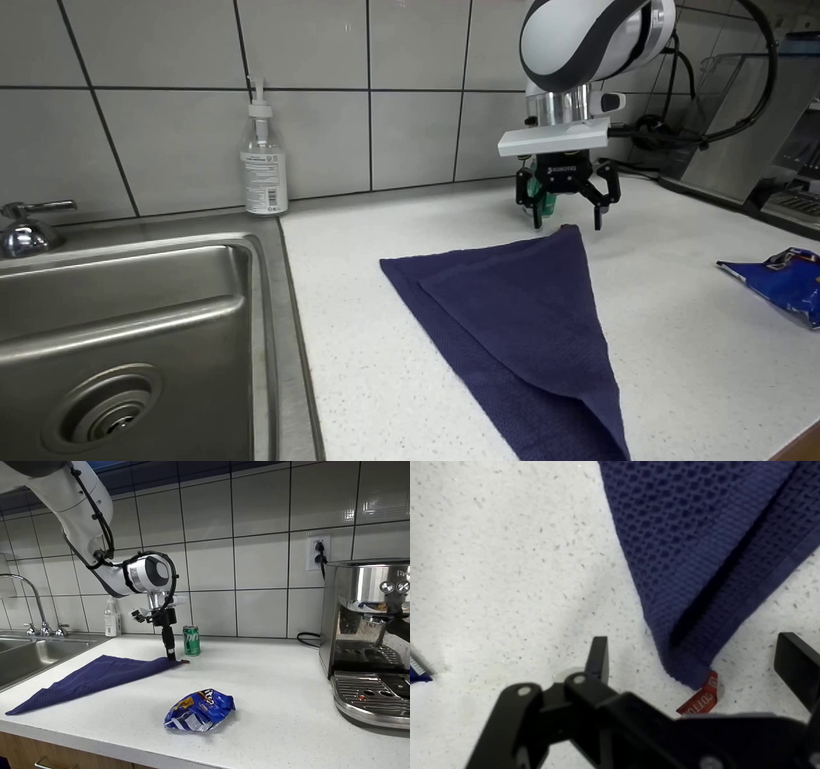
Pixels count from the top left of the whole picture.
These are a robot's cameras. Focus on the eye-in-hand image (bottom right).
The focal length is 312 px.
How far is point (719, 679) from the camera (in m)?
0.189
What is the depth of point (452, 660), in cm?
24.9
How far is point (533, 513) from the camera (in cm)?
18.4
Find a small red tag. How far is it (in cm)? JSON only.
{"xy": [701, 699], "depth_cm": 19.0}
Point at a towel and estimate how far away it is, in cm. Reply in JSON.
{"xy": [665, 546], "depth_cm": 15.0}
